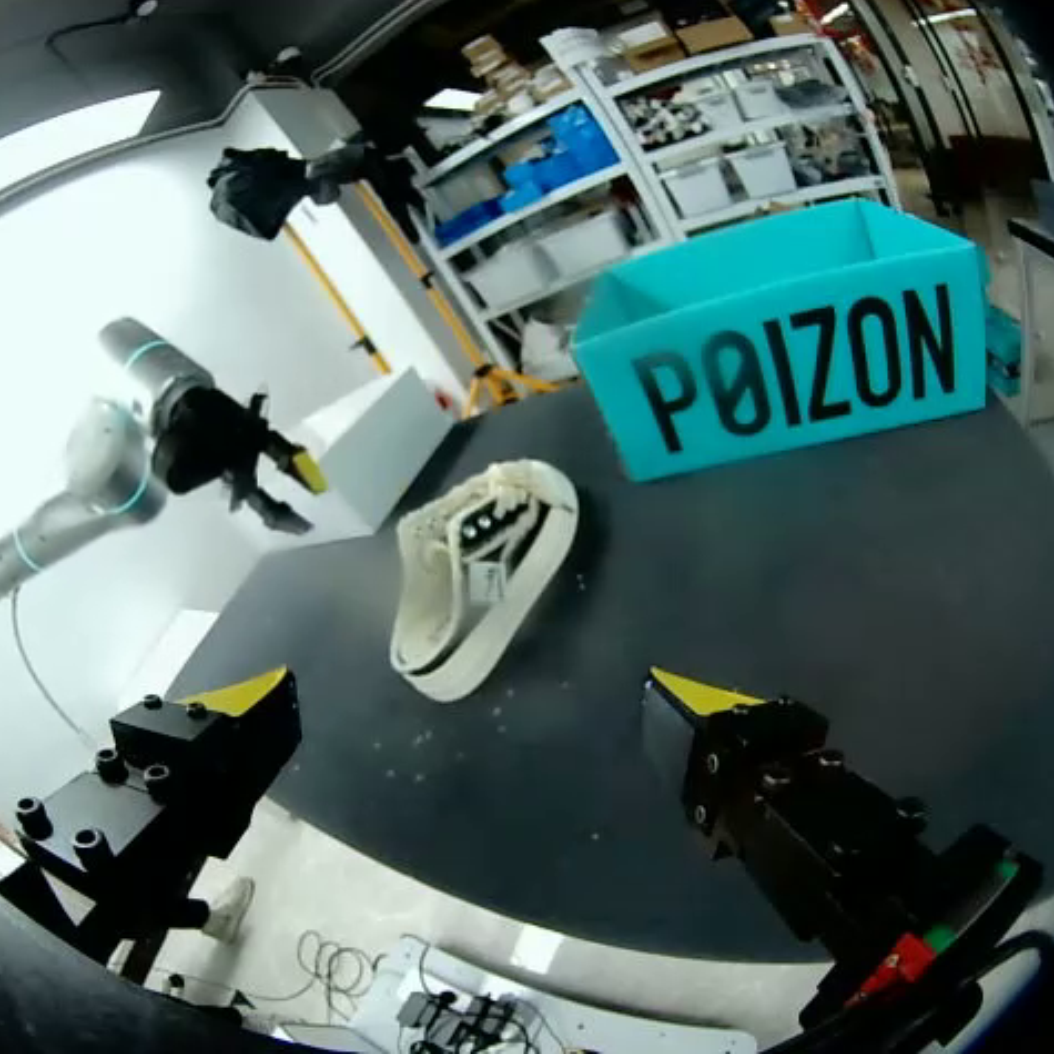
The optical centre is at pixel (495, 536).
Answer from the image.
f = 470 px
Using the camera axes x right, y down, z forward, what are the x, y, z coordinates of the white shoe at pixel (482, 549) in cm?

(0.8, 2.7, 37.7)

where is the teal shoebox relative to the camera? answer as x, y, z in cm, using x right, y down, z forward.

(27.2, -15.0, 26.7)

